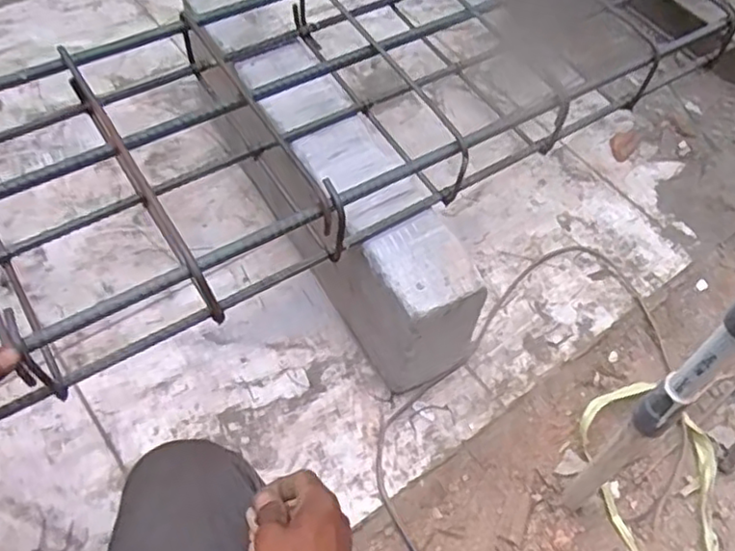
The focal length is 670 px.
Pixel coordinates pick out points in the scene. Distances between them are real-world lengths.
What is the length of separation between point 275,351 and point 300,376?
0.154ft

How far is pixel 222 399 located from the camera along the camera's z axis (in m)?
0.803

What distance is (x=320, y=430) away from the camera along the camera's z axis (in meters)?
0.785

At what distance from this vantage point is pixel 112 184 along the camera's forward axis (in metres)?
0.948

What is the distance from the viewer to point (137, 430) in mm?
775

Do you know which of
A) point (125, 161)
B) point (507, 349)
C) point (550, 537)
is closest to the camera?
point (125, 161)

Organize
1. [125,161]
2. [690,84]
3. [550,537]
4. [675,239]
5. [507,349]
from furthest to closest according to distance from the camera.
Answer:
[690,84] → [675,239] → [507,349] → [550,537] → [125,161]

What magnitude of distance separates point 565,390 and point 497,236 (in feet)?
0.798

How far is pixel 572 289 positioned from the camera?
0.916 metres

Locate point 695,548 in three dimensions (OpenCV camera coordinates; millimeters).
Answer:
(397, 331, 797)

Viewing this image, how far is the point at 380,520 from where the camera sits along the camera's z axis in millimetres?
743

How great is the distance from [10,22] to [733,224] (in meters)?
1.173

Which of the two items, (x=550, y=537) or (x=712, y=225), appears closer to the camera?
(x=550, y=537)

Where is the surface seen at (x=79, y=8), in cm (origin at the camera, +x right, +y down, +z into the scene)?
(-48.0, -44.7, 114.5)

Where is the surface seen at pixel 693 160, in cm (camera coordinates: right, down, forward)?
(52.1, -18.4, 105.2)

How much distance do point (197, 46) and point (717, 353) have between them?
2.108 ft

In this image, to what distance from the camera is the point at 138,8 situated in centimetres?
118.3

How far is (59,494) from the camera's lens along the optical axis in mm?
727

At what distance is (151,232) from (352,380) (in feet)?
1.137

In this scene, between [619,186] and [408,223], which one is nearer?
[408,223]

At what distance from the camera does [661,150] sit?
1.064 m

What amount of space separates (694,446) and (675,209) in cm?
35.7

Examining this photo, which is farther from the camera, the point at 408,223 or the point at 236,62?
the point at 236,62
